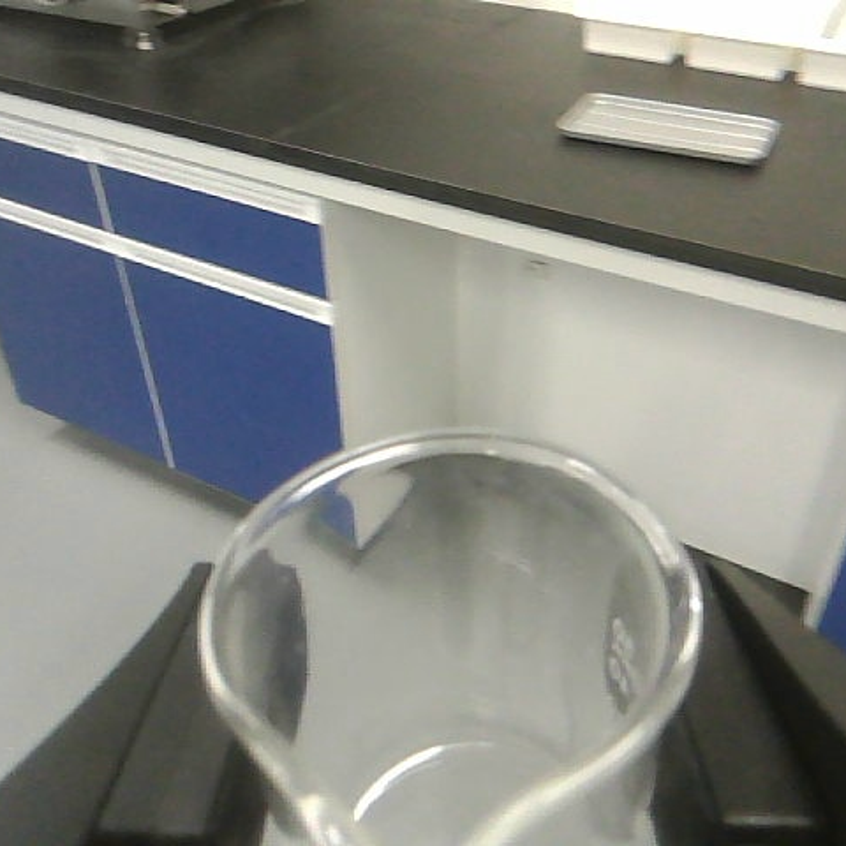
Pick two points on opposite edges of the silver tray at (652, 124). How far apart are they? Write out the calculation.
Real size ≈ 24.3 cm
Endpoints: (568, 112), (772, 143)
Size in the image = √((772 - 568)² + (143 - 112)²) = 206 px
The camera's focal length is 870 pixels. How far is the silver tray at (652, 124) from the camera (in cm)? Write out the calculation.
Distance from the camera = focal length · real size / size in the image = 870 · 24.3 / 206 = 102.6 cm
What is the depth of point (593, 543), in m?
0.119
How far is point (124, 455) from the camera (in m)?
1.721
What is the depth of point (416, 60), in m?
1.273
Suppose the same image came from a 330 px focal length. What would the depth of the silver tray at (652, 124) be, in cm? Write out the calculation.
Distance from the camera = focal length · real size / size in the image = 330 · 24.3 / 206 = 38.9 cm
